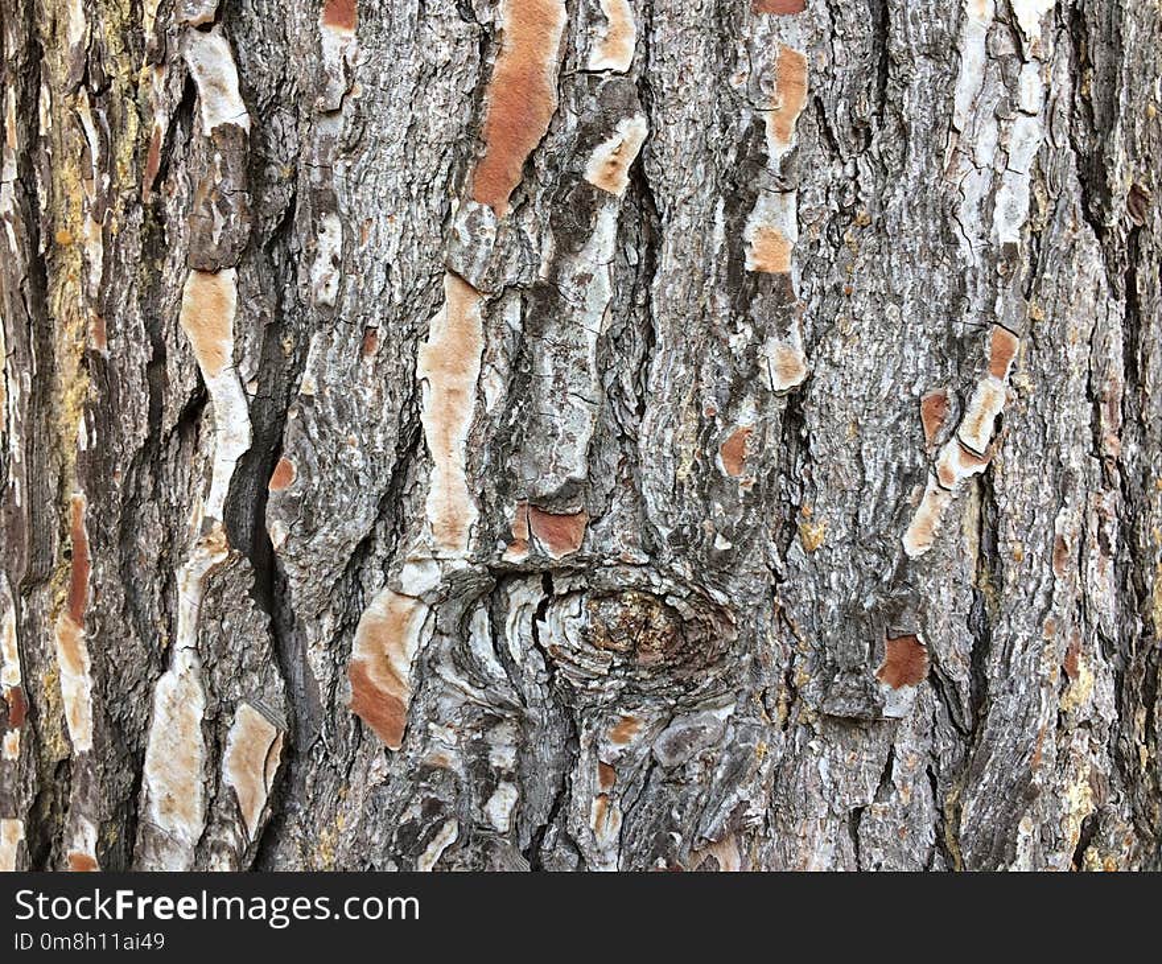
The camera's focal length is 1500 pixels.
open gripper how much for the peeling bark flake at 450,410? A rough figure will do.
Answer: 2 cm.
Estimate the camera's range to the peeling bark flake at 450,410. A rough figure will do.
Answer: 59 cm.
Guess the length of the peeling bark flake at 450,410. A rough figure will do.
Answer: 11 cm.
